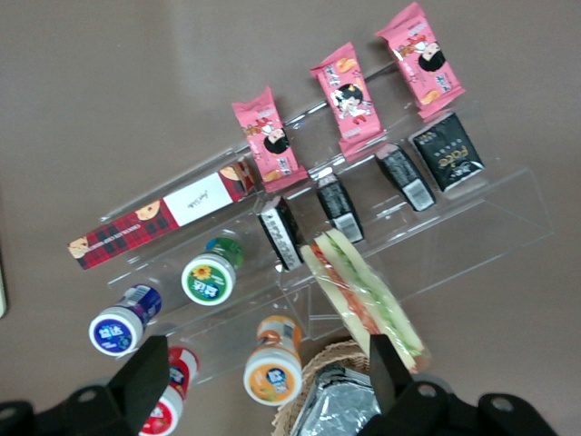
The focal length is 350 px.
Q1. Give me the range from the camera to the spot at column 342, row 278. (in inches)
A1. Looks like 13.3 in.

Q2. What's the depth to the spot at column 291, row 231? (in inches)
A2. 15.3 in or so.

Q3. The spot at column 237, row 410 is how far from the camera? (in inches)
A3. That's 23.8 in.

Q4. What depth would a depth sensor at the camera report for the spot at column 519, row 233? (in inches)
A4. Looks like 20.1 in.

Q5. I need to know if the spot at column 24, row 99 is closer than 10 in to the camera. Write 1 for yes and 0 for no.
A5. 0

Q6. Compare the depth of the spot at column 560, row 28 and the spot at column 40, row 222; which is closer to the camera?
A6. Going with the spot at column 560, row 28.

